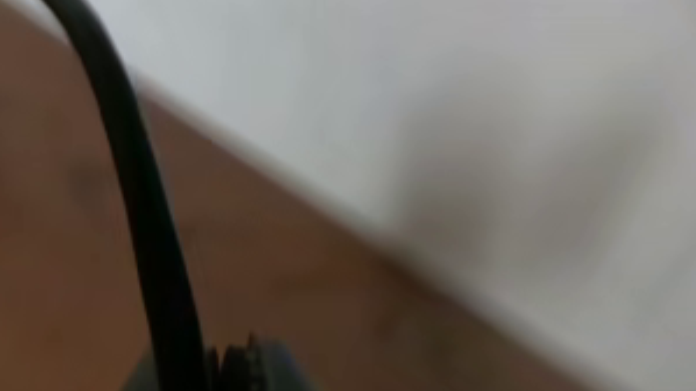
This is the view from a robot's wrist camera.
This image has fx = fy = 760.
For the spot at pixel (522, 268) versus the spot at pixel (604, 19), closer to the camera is the spot at pixel (604, 19).
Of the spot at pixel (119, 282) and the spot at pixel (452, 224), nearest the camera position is the spot at pixel (119, 282).
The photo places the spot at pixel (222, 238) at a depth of 59.5 centimeters.
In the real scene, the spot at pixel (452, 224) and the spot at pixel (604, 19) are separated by 28.0 centimeters, point to point.
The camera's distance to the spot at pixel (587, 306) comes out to 87.7 centimeters.
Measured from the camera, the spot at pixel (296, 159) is 65.9 centimeters away.
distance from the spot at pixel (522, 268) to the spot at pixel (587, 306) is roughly 11.2 centimeters
